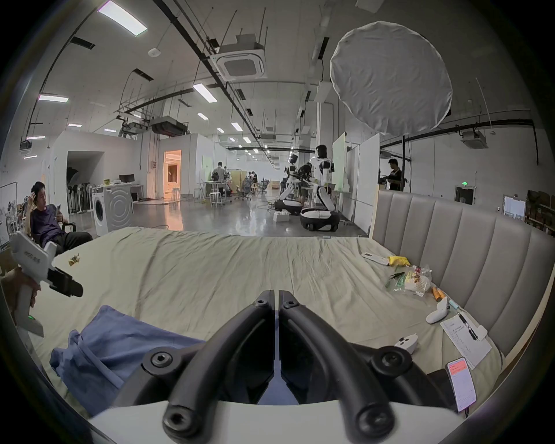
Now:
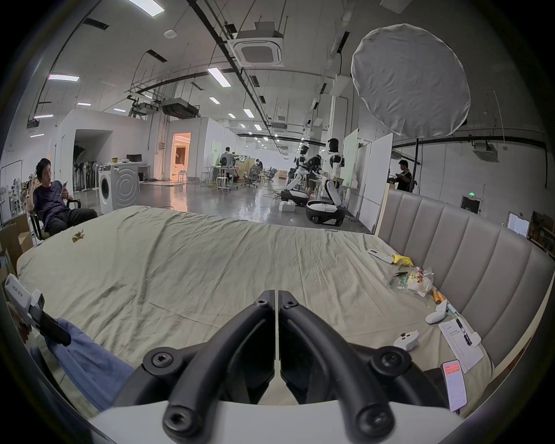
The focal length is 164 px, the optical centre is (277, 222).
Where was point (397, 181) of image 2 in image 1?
[389, 180]
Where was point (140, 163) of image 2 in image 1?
[133, 183]
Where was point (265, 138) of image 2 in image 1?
[255, 150]
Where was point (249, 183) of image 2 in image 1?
[242, 196]
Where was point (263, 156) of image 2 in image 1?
[255, 168]
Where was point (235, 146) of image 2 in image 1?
[226, 161]
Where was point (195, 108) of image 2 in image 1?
[184, 125]
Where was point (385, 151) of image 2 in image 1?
[373, 151]
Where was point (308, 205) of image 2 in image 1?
[302, 214]
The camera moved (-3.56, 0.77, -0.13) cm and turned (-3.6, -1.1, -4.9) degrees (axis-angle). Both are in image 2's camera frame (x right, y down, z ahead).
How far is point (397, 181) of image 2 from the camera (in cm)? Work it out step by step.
Same point in image 1: (389, 180)
Lens distortion: too large to triangulate
Estimated depth ≈ 310.2 cm
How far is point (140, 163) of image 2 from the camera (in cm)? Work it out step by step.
Same point in image 1: (133, 183)
Lens distortion: too large to triangulate
Estimated depth ≈ 521.3 cm
